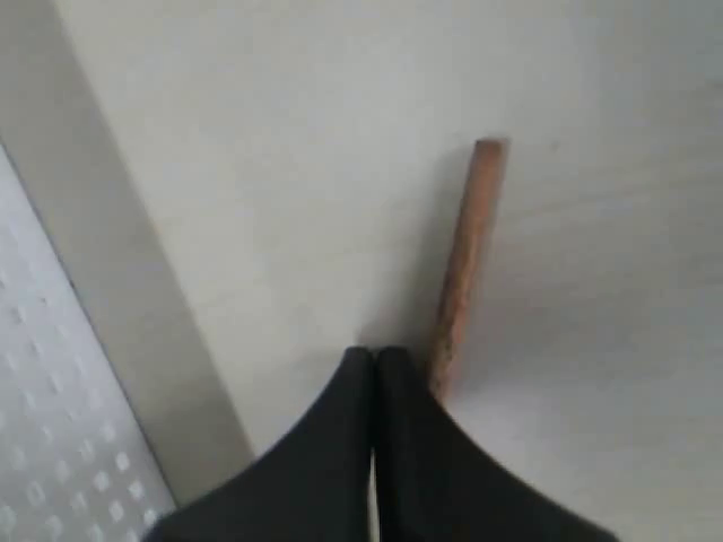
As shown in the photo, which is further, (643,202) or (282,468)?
(643,202)

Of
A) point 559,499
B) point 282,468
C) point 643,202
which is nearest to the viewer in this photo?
point 282,468

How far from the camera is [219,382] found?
0.462 ft

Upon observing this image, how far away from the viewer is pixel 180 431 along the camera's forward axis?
5.97 inches

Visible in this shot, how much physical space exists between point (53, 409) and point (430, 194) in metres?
0.108

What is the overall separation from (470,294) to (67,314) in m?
0.108

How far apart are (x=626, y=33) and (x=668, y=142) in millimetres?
18

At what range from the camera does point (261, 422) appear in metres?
0.140

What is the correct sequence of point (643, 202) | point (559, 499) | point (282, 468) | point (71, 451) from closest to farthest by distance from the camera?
1. point (282, 468)
2. point (643, 202)
3. point (559, 499)
4. point (71, 451)

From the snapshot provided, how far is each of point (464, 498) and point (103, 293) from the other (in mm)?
113

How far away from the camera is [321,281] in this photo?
0.395ft

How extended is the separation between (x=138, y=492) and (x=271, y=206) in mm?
96

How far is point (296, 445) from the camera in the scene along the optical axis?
7.7cm

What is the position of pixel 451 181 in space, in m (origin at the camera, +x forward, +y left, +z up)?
(0.103, -0.017, 0.012)

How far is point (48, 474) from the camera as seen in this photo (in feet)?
0.441

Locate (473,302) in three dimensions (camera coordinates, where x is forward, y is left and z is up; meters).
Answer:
(0.109, -0.022, -0.011)

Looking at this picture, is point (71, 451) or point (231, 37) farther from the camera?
point (71, 451)

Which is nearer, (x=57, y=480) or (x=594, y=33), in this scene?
(x=594, y=33)

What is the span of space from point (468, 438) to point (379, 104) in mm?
60

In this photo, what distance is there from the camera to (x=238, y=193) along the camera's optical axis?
121 mm

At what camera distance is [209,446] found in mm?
150

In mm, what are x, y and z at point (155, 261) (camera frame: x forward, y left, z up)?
(135, 50, -3)

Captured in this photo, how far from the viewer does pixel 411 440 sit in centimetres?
8.0
